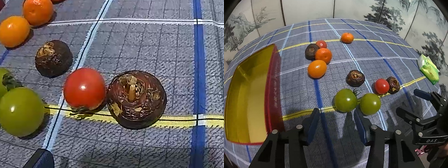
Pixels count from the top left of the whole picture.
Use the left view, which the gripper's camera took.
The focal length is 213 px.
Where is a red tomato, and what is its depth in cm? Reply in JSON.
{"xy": [84, 89], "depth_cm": 13.7}
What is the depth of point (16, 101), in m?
0.13
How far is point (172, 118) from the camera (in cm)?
14.6
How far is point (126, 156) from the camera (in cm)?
13.3
